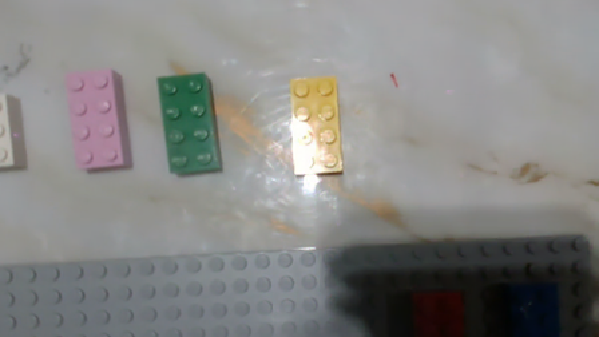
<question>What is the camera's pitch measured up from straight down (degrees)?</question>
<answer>5°</answer>
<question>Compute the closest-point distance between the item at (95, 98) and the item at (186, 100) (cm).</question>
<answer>1.3 cm</answer>
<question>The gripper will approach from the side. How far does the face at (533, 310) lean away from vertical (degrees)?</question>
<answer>82°</answer>
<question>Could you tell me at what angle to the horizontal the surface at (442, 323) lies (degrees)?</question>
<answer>2°</answer>
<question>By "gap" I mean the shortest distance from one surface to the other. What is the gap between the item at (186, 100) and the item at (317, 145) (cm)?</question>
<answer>2.4 cm</answer>
